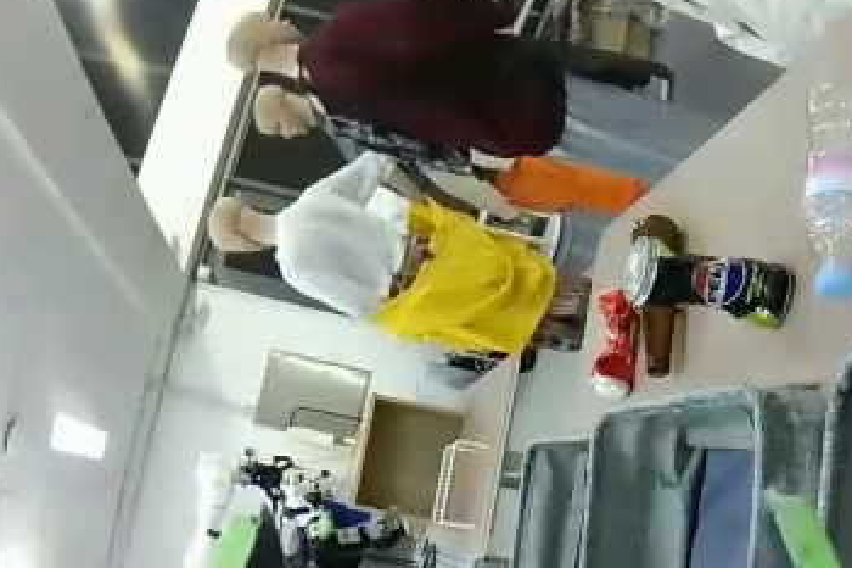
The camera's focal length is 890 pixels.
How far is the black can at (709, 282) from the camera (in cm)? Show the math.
True size ≈ 13.9 cm
Opposite edges: (625, 269), (791, 296)
Size in the image = √((791 − 625)² + (296 − 269)²) = 168 px
Distance = focal length × true size ÷ size in the image = 890 × 13.9 ÷ 168 = 73.6 cm
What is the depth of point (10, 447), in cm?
320.2
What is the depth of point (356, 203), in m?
2.650
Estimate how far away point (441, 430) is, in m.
2.835
